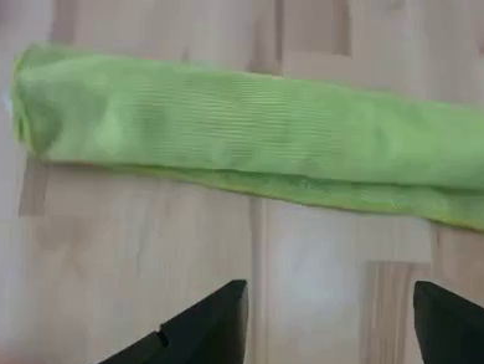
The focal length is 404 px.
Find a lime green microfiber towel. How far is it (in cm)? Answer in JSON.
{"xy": [304, 137], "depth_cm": 20.1}
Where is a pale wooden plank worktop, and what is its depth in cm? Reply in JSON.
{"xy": [317, 311], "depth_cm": 20.7}
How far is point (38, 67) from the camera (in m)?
0.180
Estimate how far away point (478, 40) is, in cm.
26.2
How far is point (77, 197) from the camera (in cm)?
20.2
